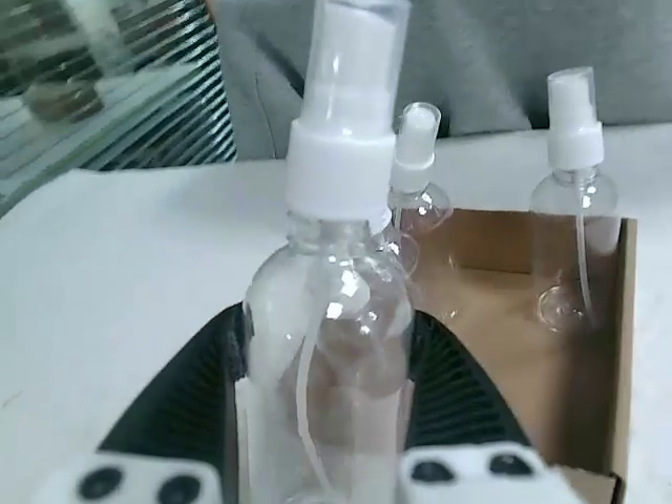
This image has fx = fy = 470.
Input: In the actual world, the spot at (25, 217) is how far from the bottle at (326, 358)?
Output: approximately 69.8 centimetres
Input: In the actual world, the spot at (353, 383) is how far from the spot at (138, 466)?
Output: approximately 5.8 centimetres
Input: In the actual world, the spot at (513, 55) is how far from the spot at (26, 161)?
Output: approximately 74.1 centimetres
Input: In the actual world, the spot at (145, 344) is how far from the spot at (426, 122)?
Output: approximately 29.2 centimetres
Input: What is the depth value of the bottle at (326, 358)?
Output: approximately 11.8 centimetres
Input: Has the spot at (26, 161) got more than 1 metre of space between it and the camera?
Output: no
